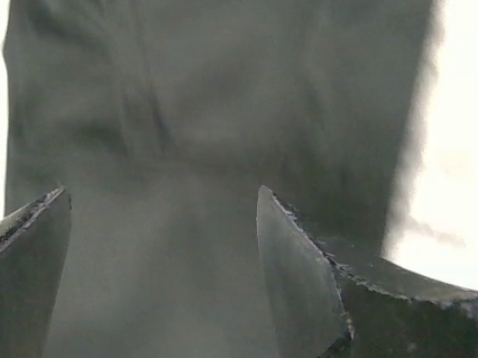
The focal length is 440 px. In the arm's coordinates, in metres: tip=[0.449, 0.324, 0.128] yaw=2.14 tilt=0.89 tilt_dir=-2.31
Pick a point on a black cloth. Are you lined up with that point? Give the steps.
Black cloth: at (217, 35)
Where the gripper would land if lowered straight down: (224, 175)
Error right in the picture ≈ -0.004 m
Error up in the picture ≈ 0.077 m
Picture right, in the arm's axes = (cos(yaw), sin(yaw)) = (cos(2.14), sin(2.14)) = (-0.539, 0.842)
Picture up, in the arm's axes = (-sin(yaw), cos(yaw)) = (-0.842, -0.539)
Move = error right × picture right + error up × picture up = -0.004 × (-0.539, 0.842) + 0.077 × (-0.842, -0.539) = (-0.063, -0.045) m
Goal = tip + move = (0.449, 0.324) + (-0.063, -0.045) = (0.386, 0.279) m
Length of the move = √((-0.063)² + (-0.045)²) = 0.077 m
Lined up (within 0.02 m)? 0.077 ≥ 0.02, so no
